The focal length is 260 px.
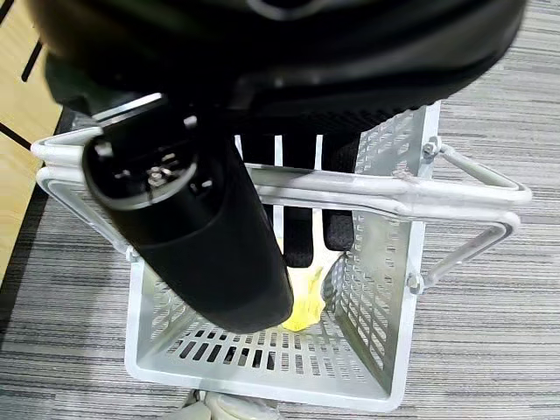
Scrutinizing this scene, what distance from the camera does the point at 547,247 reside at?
2.124 ft

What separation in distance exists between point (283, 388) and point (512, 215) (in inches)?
8.92

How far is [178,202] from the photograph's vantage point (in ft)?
0.177

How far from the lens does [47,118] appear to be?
63.3 centimetres

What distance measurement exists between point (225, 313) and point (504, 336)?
0.744m

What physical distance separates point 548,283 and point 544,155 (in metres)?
0.374

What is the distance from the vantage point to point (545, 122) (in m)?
0.786

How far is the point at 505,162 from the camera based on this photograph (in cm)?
73.3

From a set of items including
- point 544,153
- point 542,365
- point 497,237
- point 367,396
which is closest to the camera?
point 497,237

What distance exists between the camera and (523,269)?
0.628 metres

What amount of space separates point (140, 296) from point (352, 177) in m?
0.227

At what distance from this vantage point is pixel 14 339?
551 millimetres

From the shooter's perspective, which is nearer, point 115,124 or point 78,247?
point 115,124

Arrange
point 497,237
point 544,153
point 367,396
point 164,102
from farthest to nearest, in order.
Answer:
point 544,153
point 367,396
point 497,237
point 164,102

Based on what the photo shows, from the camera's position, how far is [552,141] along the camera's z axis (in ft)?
2.497

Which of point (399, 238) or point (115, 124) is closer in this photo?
point (115, 124)

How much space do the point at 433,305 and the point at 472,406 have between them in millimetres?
200

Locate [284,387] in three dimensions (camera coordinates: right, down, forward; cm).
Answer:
(0.5, 15.6, 24.4)

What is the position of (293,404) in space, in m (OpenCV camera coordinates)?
(0.028, 0.369, 0.522)

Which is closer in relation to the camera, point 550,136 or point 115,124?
point 115,124

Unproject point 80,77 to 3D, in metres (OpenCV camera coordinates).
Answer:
(-0.038, -0.027, 0.050)

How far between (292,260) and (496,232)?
3.83 inches

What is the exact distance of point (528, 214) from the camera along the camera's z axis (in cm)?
67.7
